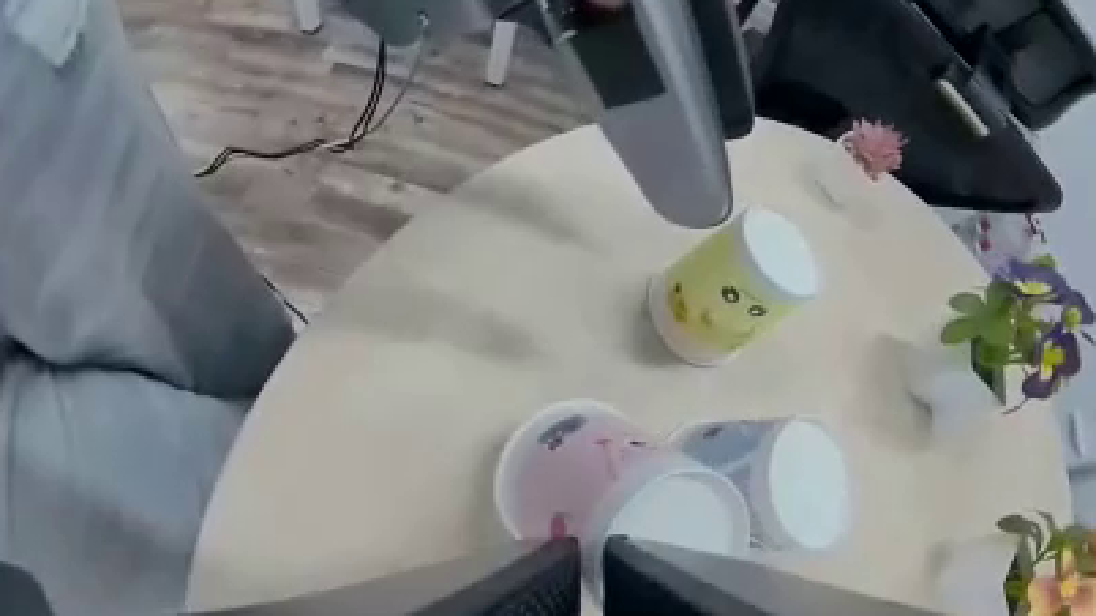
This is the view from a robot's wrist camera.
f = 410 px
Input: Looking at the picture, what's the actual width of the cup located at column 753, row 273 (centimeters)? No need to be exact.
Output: 5cm
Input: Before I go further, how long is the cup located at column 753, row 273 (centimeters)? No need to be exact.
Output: 9cm
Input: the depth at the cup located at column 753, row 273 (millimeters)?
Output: 178mm
